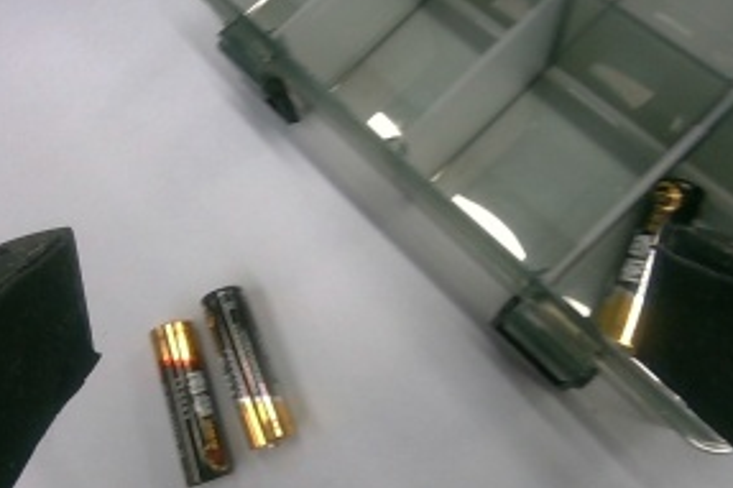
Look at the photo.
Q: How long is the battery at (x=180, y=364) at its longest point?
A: 4.8 cm
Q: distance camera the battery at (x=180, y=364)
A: 17.0 cm
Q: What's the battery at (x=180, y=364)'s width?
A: 1.2 cm
